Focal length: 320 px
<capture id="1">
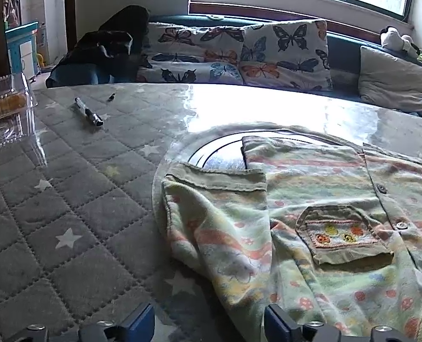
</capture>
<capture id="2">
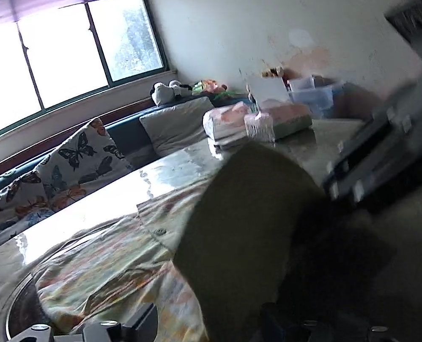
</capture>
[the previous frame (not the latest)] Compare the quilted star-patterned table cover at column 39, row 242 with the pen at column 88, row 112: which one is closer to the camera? quilted star-patterned table cover
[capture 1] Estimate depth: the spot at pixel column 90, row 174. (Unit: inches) 12.7
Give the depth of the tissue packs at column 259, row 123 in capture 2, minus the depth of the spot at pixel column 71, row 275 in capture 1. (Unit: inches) 16.5
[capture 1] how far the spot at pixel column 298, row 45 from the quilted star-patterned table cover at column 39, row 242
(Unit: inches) 75.7
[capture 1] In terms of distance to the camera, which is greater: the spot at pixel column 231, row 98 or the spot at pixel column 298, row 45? spot at pixel column 298, row 45
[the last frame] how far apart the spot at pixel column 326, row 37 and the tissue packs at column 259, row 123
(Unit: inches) 61.6
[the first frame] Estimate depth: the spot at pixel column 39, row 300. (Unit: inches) 7.3
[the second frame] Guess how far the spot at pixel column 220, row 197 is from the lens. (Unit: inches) 6.4
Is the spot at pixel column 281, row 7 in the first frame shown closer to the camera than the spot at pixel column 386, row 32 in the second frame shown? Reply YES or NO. NO
